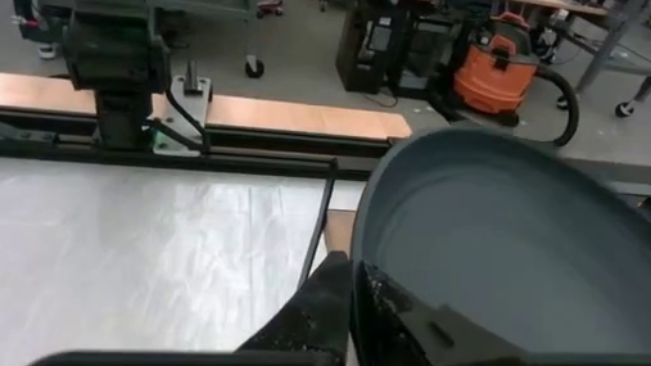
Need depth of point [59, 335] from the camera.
roughly 0.28m
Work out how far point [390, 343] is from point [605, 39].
roughly 3.53m
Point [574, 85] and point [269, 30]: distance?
roughly 2.32m
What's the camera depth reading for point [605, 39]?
roughly 2.89m
